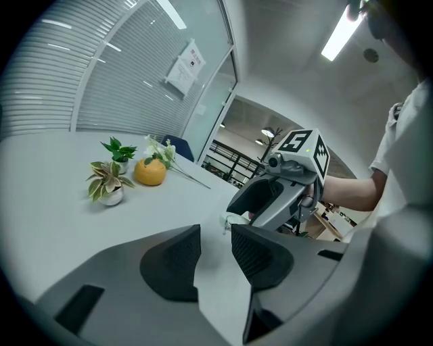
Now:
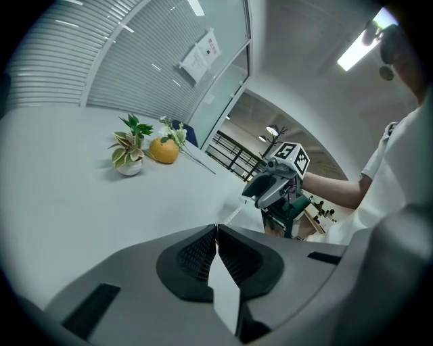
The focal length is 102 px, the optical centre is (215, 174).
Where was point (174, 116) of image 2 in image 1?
[167, 131]
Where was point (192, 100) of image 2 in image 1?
[183, 113]
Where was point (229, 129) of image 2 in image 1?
[225, 137]
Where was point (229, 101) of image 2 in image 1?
[221, 109]
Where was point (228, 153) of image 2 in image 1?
[226, 161]
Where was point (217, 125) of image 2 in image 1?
[212, 134]
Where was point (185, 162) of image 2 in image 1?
[176, 180]
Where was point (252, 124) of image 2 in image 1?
[247, 129]
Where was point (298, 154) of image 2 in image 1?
moved
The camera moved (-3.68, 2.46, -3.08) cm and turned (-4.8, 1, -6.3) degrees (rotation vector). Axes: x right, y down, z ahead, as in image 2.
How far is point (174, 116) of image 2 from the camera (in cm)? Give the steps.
Match in image 1: (167, 131)
Lens distortion: too large to triangulate
Estimated depth ≈ 96.6 cm
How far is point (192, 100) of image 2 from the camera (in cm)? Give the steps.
Match in image 1: (183, 113)
Lens distortion: too large to triangulate
Estimated depth ≈ 100.4 cm
